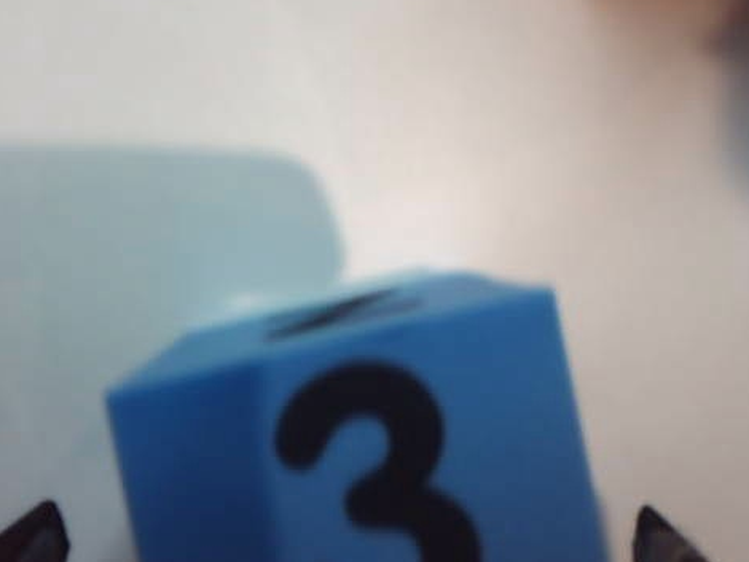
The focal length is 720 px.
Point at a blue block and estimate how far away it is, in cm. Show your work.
Pixel: (365, 456)
Opposite edges: (135, 526), (580, 435)
Size in the image = √((580 - 135)² + (526 - 435)²) = 454 px
Actual size ≈ 4.9 cm
Depth = focal length × actual size / size in the image = 720 × 4.9 / 454 = 7.8 cm
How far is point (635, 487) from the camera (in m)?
0.136
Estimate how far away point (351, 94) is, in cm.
12.7
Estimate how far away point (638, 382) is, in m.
0.136
